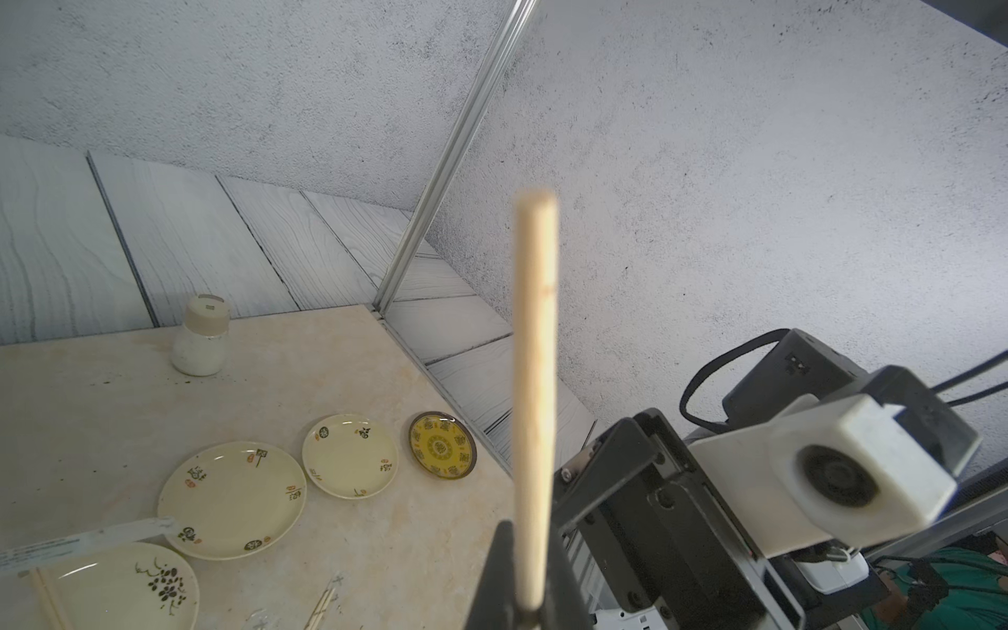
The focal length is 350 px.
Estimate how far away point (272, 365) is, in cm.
62.3
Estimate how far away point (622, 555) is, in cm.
17.2
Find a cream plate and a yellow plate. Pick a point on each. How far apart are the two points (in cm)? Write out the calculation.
Cream plate: pixel (232, 495), depth: about 45.5 cm
Yellow plate: pixel (442, 444), depth: about 71.3 cm
Offset across the image: about 22.0 cm
Depth offset = 71.3 - 45.5 = 25.8 cm
Distance = sqrt(offset across the image^2 + depth offset^2) = sqrt(22.0^2 + 25.8^2) = 33.9 cm
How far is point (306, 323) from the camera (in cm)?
73.5
